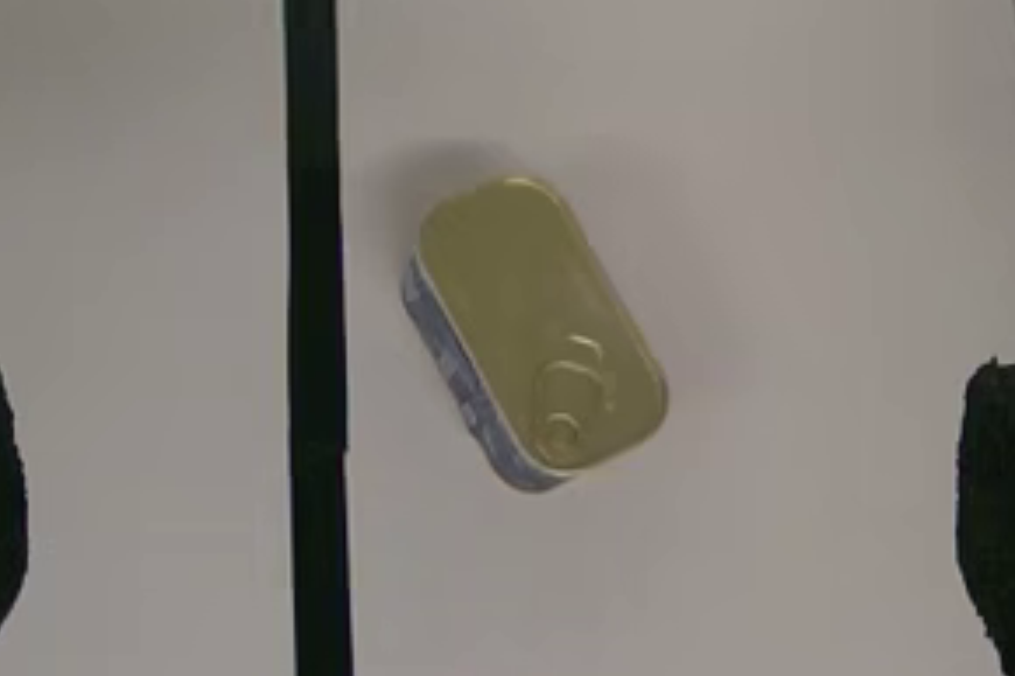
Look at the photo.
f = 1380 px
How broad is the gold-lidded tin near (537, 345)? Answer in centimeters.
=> 6.3 centimeters
